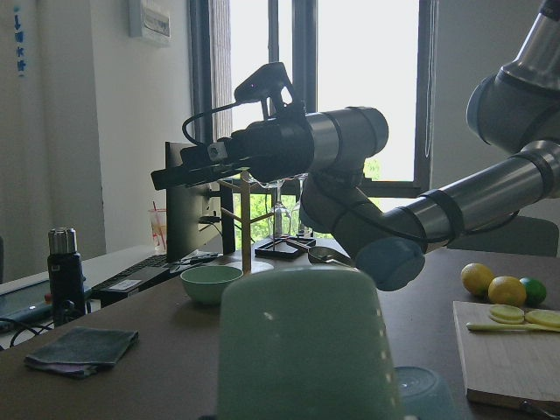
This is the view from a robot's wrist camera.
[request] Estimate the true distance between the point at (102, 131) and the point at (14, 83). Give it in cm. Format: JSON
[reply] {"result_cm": 54.4}
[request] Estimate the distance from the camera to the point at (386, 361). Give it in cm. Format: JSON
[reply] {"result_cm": 8.8}
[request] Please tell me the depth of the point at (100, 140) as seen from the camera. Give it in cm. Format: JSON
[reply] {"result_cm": 231.6}
